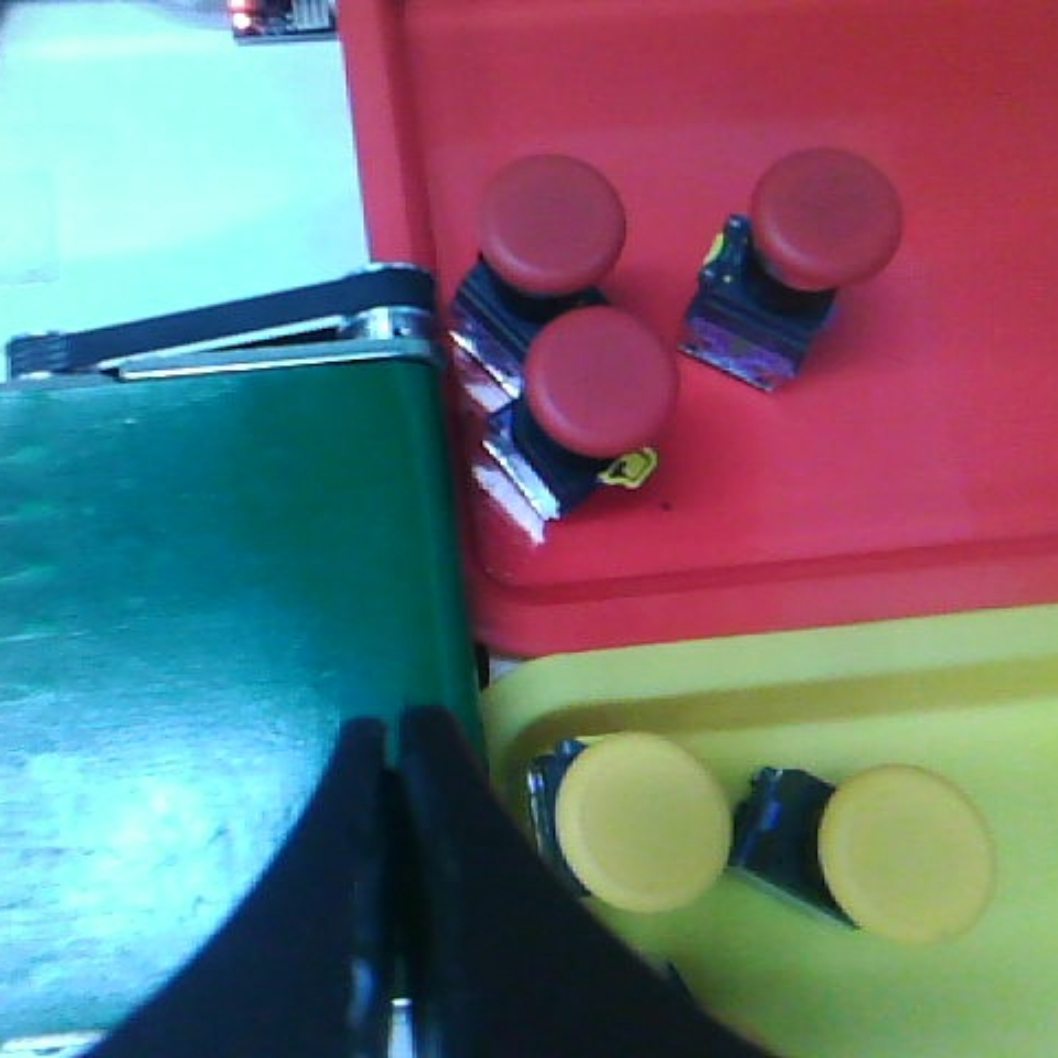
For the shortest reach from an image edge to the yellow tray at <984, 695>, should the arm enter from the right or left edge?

Right

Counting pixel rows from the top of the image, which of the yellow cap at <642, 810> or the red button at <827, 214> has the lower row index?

The red button

